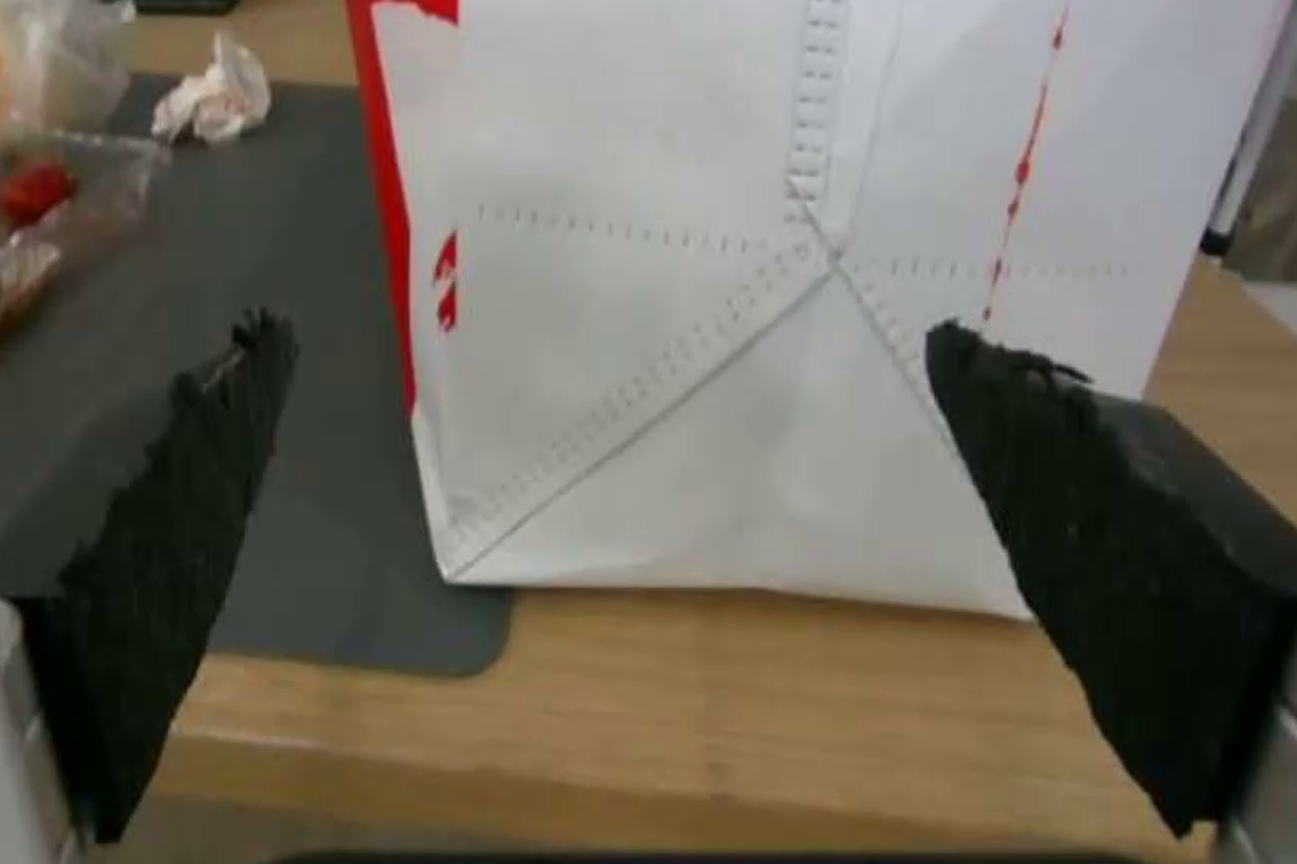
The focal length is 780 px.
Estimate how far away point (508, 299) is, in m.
0.216
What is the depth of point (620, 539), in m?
0.235
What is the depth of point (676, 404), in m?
0.217
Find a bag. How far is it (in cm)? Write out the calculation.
Position in the image: (775, 168)
Edge pixels: (385, 194), (1217, 194)
Size in the image = 1217 − 385 = 832 px
Actual size ≈ 22.0 cm
Distance from the camera = focal length × actual size / size in the image = 780 × 22.0 / 832 = 20.6 cm
